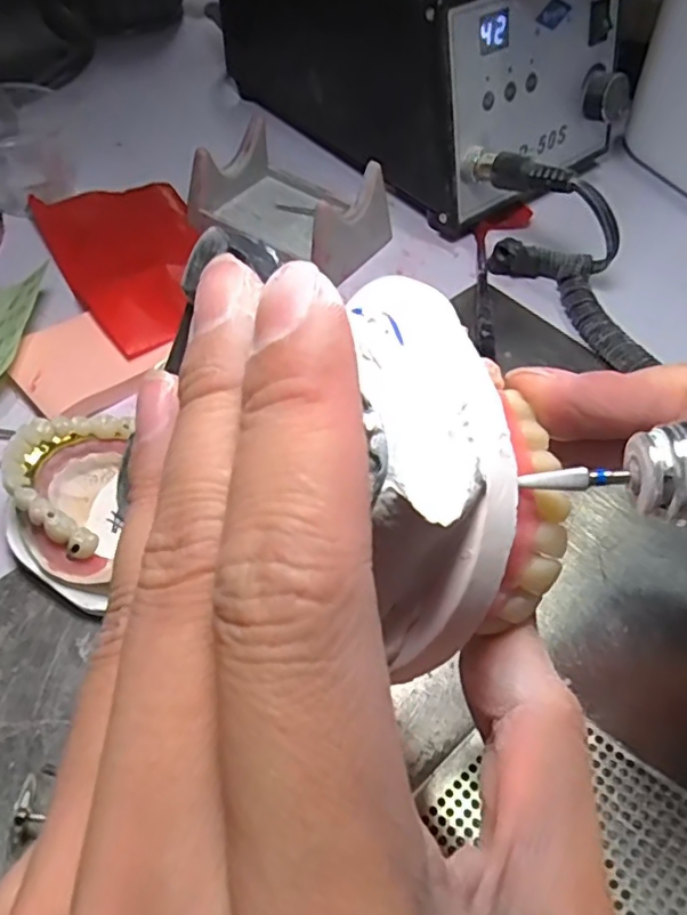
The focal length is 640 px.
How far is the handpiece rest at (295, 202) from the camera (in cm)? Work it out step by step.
Endpoints: (193, 159), (392, 238)
Actual size ≈ 11.7 cm
Apparent size = √((392 - 193)² + (238 - 159)²) = 214 px
Distance from the camera = focal length · actual size / apparent size = 640 · 11.7 / 214 = 35.0 cm
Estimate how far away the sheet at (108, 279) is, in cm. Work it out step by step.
Endpoints: (127, 190), (128, 360)
Actual size ≈ 8.9 cm
Apparent size = √((128 - 127)² + (360 - 190)²) = 170 px
Distance from the camera = focal length · actual size / apparent size = 640 · 8.9 / 170 = 33.5 cm
